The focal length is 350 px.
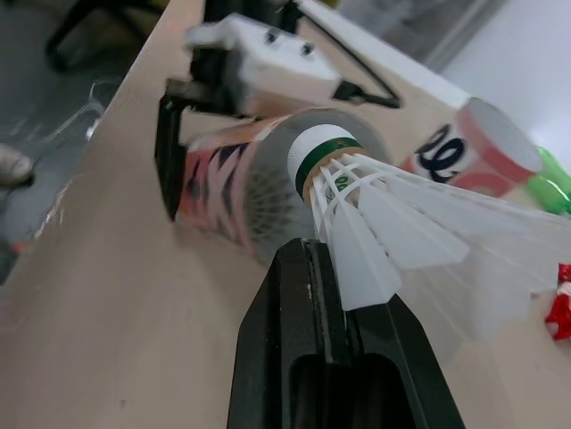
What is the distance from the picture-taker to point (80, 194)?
0.768ft

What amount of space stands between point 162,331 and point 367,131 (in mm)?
165

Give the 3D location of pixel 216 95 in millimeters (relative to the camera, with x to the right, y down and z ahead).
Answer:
(-41, -68, 192)

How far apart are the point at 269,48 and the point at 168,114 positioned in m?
0.08

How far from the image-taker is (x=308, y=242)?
0.08 m

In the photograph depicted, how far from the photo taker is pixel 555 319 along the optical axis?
1.316 feet

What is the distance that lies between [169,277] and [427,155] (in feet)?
0.66

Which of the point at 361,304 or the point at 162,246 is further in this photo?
the point at 162,246

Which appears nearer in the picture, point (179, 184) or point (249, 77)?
point (249, 77)

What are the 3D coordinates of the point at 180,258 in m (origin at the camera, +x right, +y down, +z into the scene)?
(-0.075, 0.028, 0.239)

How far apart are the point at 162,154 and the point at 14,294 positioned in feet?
0.37

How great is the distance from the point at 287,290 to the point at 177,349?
0.557ft

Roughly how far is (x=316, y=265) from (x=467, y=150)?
204mm

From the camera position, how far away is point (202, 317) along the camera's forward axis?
22.4cm

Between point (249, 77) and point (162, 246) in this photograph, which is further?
point (162, 246)

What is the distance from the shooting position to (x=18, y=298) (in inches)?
7.38

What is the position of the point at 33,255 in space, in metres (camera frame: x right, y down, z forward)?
(-0.151, 0.021, 0.202)

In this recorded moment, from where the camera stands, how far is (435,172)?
0.25 meters

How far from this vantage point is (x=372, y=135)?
13.3 centimetres

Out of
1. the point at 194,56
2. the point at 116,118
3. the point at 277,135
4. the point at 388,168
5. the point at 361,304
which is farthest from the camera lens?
the point at 116,118

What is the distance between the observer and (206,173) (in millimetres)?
165

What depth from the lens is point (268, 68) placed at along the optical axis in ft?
0.50

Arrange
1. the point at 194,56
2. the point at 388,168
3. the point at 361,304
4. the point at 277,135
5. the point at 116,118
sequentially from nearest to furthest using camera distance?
1. the point at 361,304
2. the point at 388,168
3. the point at 277,135
4. the point at 194,56
5. the point at 116,118
